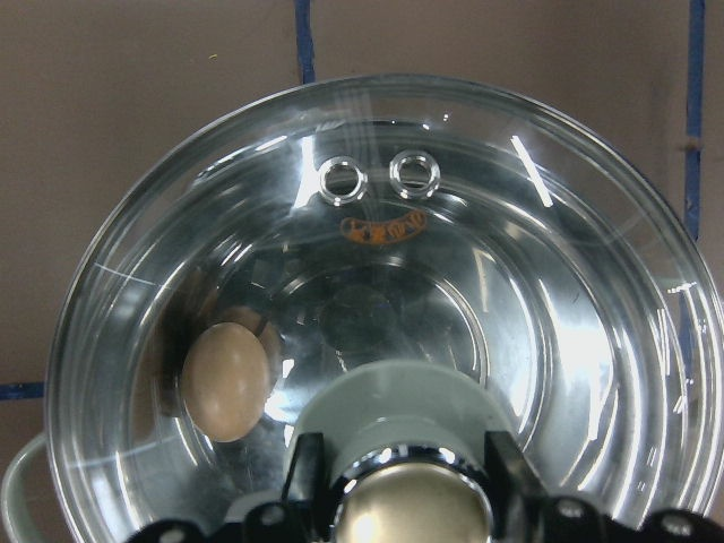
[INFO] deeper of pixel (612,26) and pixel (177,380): pixel (612,26)
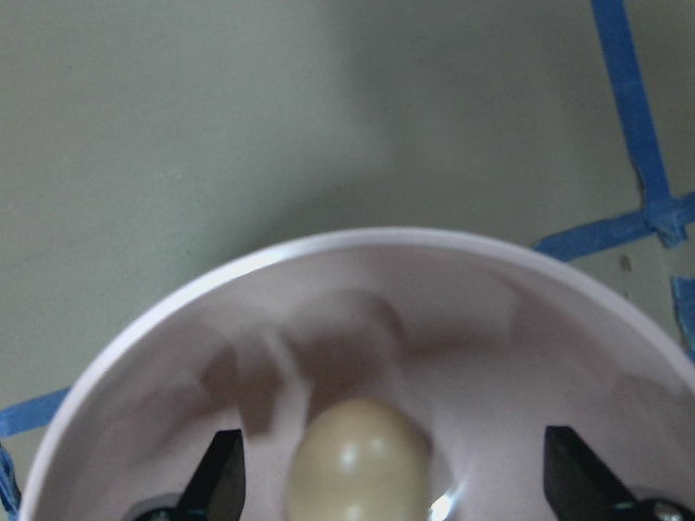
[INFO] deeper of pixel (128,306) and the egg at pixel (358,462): pixel (128,306)
